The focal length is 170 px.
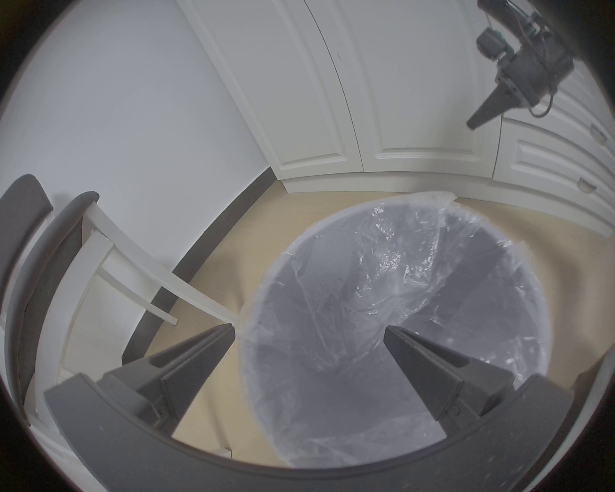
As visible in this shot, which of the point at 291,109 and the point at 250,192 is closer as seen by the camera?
the point at 291,109

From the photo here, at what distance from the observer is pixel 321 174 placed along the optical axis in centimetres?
59.8

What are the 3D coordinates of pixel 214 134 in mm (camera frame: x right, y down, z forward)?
(-430, -517, 616)

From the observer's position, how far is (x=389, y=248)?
0.196 metres

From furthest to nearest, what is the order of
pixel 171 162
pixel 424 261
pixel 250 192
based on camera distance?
pixel 250 192, pixel 171 162, pixel 424 261

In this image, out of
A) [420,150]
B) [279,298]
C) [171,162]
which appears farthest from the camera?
[171,162]

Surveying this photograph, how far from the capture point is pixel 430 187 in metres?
0.431

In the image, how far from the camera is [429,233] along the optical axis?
0.157m

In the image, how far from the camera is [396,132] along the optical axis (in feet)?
1.175

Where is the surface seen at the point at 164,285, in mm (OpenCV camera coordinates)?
(-257, 71, 237)

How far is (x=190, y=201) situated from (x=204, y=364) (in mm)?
742

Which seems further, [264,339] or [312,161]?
[312,161]

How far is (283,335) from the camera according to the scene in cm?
14.7

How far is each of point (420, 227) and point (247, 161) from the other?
0.884m

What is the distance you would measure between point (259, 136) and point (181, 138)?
1.107 ft

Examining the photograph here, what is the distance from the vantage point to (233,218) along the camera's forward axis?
0.787m

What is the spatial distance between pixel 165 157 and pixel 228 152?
0.305 metres

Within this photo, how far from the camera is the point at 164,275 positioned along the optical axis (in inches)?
9.19

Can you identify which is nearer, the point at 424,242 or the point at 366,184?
the point at 424,242

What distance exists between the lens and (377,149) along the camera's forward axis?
42.3 cm

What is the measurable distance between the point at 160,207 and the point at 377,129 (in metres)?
0.794

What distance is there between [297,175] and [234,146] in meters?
0.391

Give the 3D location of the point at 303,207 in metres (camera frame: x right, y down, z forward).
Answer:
(-0.012, -0.156, 0.662)
